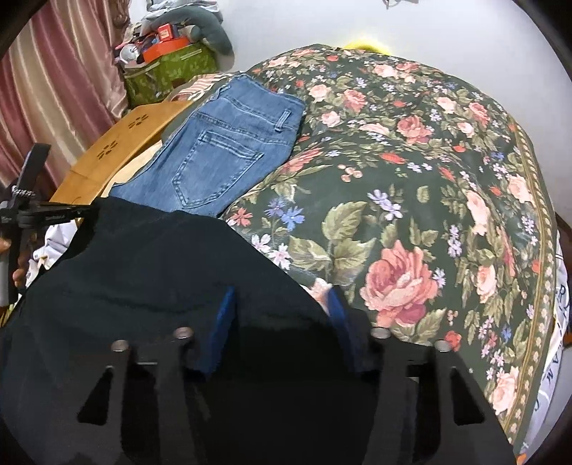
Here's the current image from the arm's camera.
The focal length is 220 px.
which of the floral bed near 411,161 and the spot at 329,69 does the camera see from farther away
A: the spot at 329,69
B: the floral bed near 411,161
A: the spot at 329,69

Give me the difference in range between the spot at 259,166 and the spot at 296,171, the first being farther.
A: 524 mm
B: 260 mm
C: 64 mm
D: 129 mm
D: 129 mm

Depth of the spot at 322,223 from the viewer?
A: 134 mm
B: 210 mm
A: 134 mm

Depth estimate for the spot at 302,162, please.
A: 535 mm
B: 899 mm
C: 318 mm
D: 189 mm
D: 189 mm

